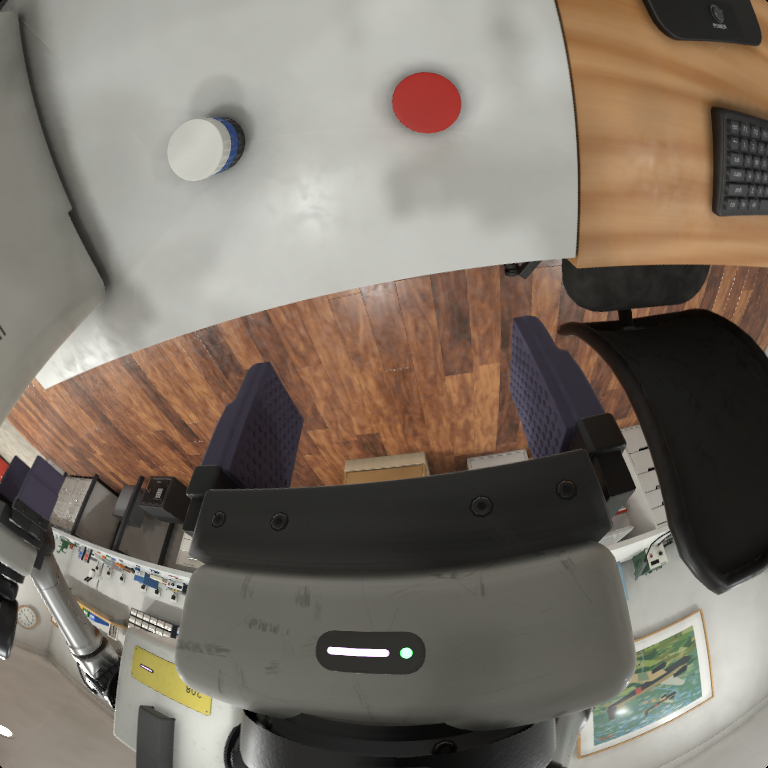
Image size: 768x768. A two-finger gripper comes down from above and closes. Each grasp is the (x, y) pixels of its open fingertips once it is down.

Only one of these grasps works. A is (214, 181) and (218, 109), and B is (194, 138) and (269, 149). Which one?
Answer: A

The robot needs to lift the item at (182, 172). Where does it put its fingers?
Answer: [[209, 105], [216, 185]]

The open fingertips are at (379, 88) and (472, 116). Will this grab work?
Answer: Yes

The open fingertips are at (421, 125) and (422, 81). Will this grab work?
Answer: No

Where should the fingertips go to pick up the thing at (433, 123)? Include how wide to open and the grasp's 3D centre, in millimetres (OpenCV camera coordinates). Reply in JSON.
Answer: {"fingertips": [[394, 71], [455, 136]], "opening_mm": 75, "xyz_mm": [33, -223, 190]}

